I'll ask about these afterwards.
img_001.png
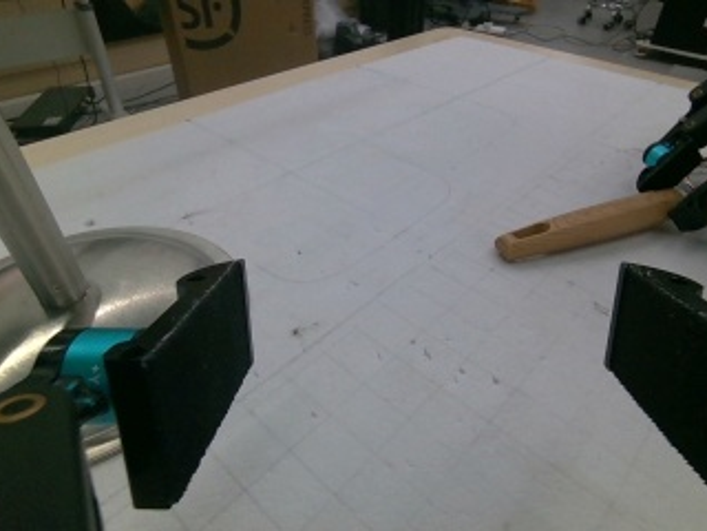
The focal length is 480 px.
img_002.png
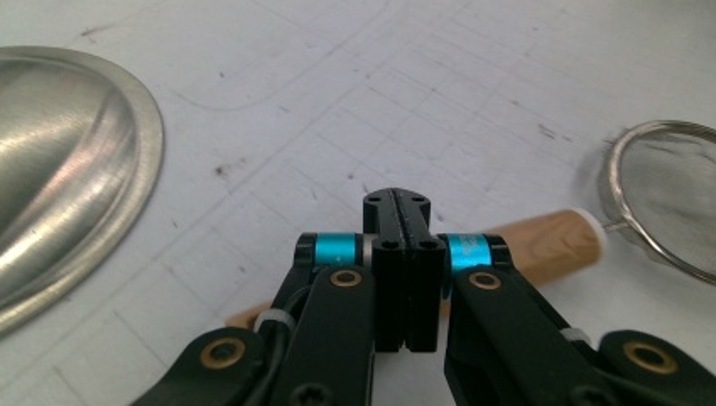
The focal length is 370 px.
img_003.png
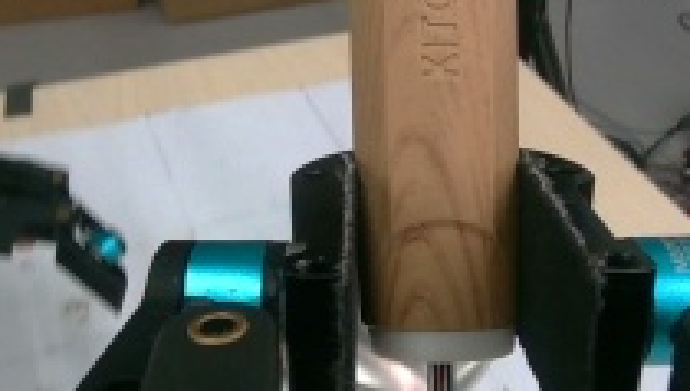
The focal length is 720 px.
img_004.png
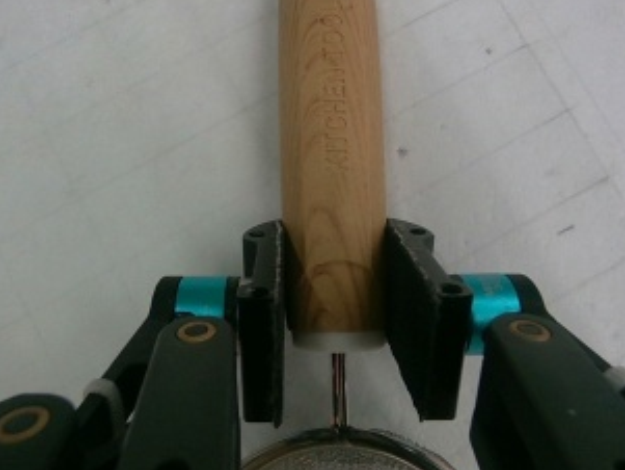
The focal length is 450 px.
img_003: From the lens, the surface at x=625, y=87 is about 186.9 cm away.
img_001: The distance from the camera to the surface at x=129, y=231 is 28.0 cm.
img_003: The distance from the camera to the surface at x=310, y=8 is 203.3 cm.
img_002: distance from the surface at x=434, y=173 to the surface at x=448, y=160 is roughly 1.0 cm
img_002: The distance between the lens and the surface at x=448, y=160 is 16.0 cm.
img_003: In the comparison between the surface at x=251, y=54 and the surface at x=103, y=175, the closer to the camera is the surface at x=103, y=175.
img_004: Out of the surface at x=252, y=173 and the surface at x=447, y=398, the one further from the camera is the surface at x=252, y=173.
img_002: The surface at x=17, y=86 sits 16.0 cm from the camera.
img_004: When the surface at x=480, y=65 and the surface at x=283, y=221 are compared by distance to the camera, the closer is the surface at x=283, y=221.
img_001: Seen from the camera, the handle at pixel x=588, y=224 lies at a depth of 25.9 cm.
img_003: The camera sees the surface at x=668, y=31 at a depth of 210.1 cm.
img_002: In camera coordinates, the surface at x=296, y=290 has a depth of 7.7 cm.
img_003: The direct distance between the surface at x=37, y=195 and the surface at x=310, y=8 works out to 179.6 cm.
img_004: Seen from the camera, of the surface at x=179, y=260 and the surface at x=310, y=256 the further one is the surface at x=179, y=260.
